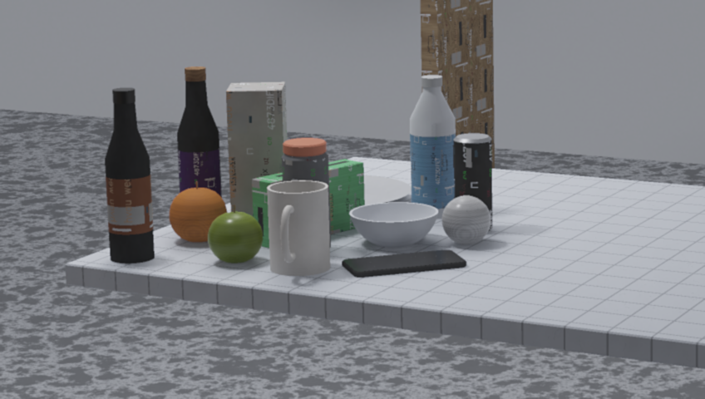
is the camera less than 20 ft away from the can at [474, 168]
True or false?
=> true
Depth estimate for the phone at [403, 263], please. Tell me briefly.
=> From the lens, the phone at [403, 263] is about 8.3 ft away.
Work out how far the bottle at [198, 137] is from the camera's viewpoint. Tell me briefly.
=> Looking through the camera, the bottle at [198, 137] is about 9.0 ft away.
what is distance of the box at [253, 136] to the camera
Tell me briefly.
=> The estimated depth of the box at [253, 136] from the camera is 8.9 ft.
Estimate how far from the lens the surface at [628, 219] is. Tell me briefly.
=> The distance between the lens and the surface at [628, 219] is 9.1 ft.
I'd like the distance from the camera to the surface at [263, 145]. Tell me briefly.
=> The distance between the lens and the surface at [263, 145] is 8.9 ft.
